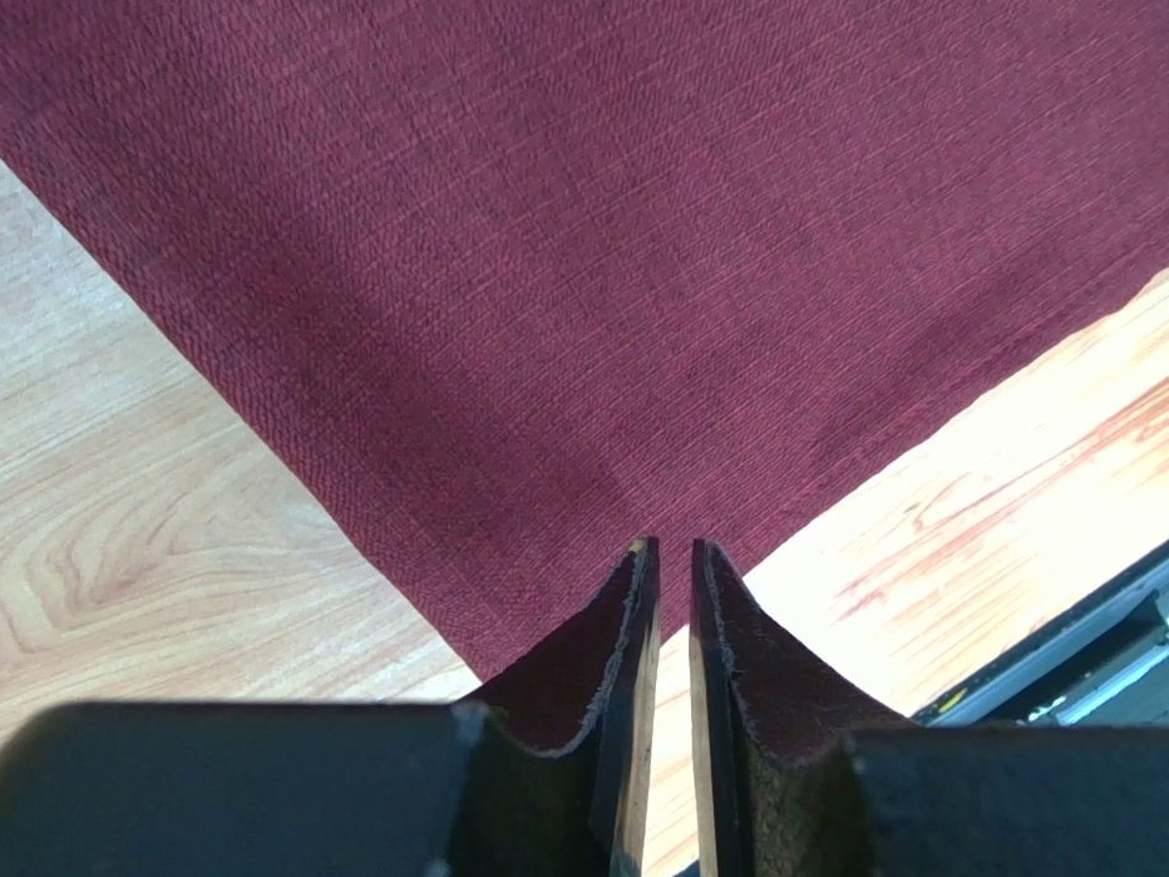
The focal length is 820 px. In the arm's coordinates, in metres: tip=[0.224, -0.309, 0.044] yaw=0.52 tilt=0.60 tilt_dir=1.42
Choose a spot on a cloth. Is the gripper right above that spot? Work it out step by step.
Cloth: pixel (592, 261)
Spot straight below the gripper: (619, 494)
Error right in the picture: about -0.005 m
Error up in the picture: about 0.050 m
Picture right, in the arm's axes = (cos(yaw), sin(yaw)) = (cos(0.52), sin(0.52)) = (0.868, 0.497)
Picture up, in the arm's axes = (-sin(yaw), cos(yaw)) = (-0.497, 0.868)
Move = error right * picture right + error up * picture up = -0.005 * (0.868, 0.497) + 0.050 * (-0.497, 0.868) = (-0.029, 0.041) m
Goal = tip + move = (0.224, -0.309) + (-0.029, 0.041) = (0.195, -0.268) m
Length of the move = sqrt((-0.029)^2 + 0.041^2) = 0.050 m
Lined up (within 0.02 m)? 0.050 >= 0.02, so no
